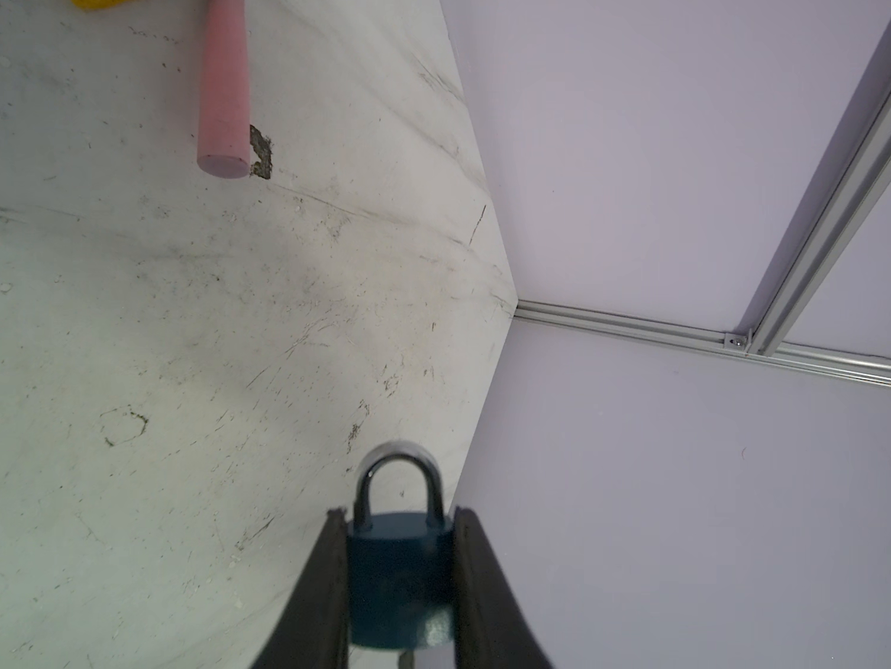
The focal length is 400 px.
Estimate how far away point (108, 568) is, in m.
0.22
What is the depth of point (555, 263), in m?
0.70
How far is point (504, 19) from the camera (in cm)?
42.0
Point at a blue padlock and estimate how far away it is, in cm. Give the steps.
Position in the image: (399, 546)
Edges: (347, 545), (452, 545)
Size in the image = 452 − 347 = 105 px
True size ≈ 2.1 cm
Distance = focal length × true size ÷ size in the image = 400 × 2.1 ÷ 105 = 8.0 cm
